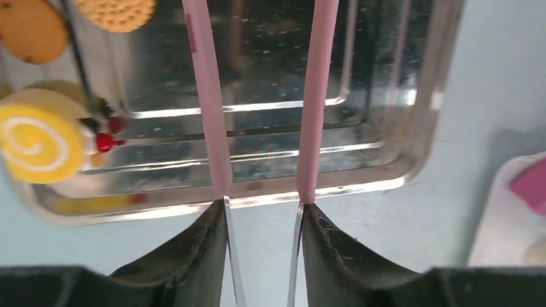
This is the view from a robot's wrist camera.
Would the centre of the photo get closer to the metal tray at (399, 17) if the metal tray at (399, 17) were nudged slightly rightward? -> no
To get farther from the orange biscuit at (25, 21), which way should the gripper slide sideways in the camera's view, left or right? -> right
